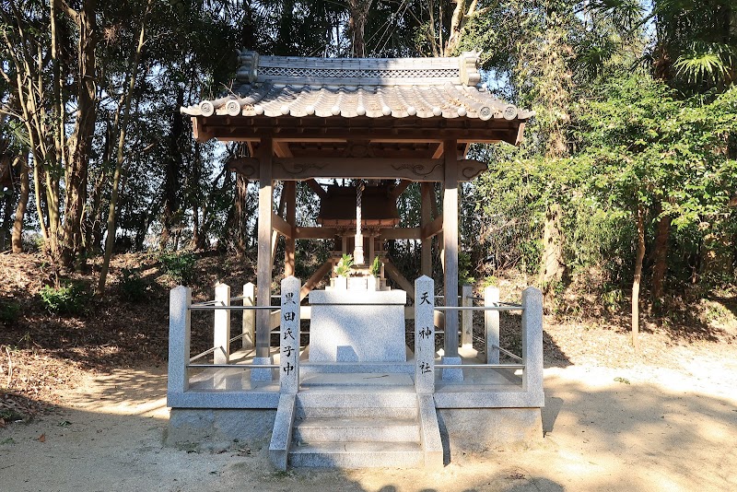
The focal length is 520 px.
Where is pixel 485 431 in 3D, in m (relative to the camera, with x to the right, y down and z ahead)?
(0.99, 1.56, 4.35)

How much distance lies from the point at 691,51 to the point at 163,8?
9209 millimetres

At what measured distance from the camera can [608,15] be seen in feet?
32.9

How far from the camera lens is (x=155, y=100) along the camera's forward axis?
43.5ft

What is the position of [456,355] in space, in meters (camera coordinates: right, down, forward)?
(0.86, 1.07, 5.07)

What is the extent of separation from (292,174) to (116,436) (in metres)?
2.96

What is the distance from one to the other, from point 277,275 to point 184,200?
3.71m

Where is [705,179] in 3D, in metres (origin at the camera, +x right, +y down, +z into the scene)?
(4.71, -0.93, 7.23)

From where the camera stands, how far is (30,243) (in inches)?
472

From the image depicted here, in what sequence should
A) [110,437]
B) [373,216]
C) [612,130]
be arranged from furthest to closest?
[612,130], [373,216], [110,437]

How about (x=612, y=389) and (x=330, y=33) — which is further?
(x=330, y=33)

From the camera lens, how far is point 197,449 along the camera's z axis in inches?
165

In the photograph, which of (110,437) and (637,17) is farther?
(637,17)

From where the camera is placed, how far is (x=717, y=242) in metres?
9.89

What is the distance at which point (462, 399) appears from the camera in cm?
434

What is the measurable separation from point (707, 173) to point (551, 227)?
10.4ft

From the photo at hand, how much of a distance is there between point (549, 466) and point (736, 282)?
9.00m

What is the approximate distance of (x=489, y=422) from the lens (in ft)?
14.3

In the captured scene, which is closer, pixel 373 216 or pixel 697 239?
pixel 373 216

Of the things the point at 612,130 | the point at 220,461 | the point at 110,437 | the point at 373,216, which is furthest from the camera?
the point at 612,130

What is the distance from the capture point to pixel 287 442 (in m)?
3.84

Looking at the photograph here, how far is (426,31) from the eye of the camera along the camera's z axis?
37.3 ft

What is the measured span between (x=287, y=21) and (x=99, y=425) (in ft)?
31.2
